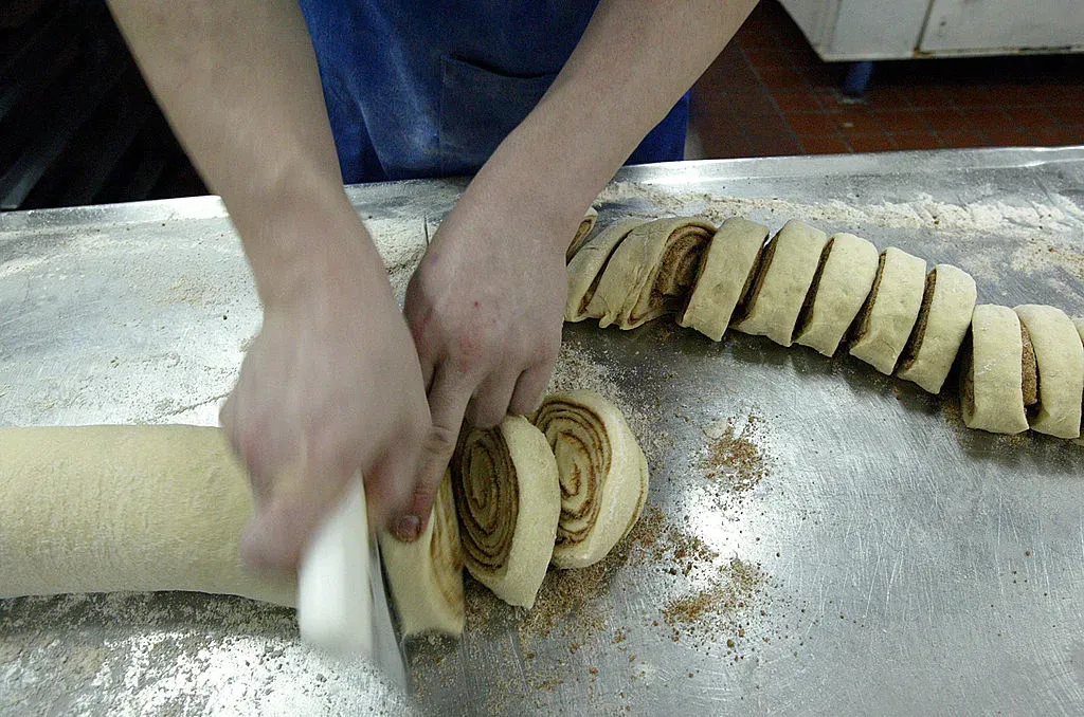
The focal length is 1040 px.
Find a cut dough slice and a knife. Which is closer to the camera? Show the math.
Cut dough slice: pixel (506, 507), depth ≈ 54.2 cm
Knife: pixel (347, 590), depth ≈ 38.7 cm
Compare the depths: 38.7 < 54.2
Answer: knife
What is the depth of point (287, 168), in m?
0.465
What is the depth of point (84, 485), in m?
0.534
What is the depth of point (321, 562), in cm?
39.1
